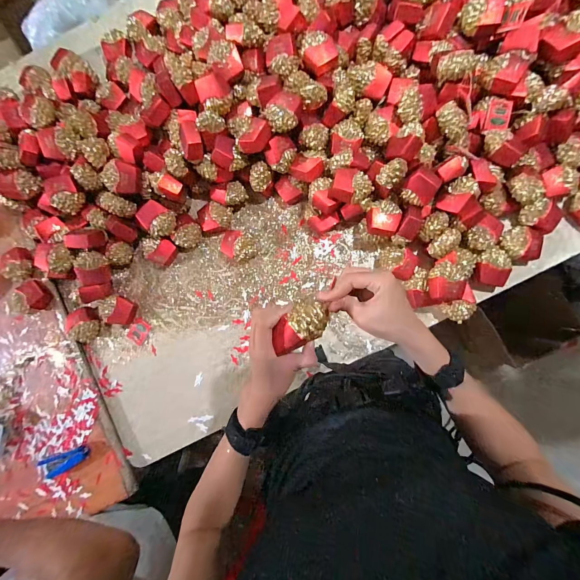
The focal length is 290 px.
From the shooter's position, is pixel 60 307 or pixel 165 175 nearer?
pixel 165 175

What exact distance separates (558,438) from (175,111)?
84.26 inches

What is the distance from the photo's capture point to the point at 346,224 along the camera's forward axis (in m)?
0.71

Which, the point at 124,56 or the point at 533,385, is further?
the point at 533,385

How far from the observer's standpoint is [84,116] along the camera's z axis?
703 millimetres

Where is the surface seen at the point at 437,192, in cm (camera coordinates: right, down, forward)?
(32.4, -21.5, 64.9)

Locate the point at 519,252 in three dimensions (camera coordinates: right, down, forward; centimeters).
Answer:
(49.7, -8.2, 63.8)

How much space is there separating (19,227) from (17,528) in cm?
69.8

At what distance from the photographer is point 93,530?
47.5 cm

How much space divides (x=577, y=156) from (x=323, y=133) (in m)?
0.55

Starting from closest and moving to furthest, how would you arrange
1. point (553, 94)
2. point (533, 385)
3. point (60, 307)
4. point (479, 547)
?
point (479, 547) < point (553, 94) < point (60, 307) < point (533, 385)

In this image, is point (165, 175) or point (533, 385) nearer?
point (165, 175)

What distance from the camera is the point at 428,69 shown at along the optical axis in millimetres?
642

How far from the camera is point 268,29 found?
0.68 meters

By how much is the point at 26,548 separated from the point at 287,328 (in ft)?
1.88

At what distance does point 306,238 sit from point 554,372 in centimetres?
154.6

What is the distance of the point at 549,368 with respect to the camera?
145.1 centimetres

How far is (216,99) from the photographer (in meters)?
0.65

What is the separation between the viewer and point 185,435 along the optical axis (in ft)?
2.40

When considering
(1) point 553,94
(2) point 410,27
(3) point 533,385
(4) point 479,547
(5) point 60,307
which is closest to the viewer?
(4) point 479,547

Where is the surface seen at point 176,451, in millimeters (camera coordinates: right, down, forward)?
(-281, 400, 731)

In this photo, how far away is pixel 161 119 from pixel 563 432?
2145 millimetres

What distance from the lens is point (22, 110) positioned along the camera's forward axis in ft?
2.42
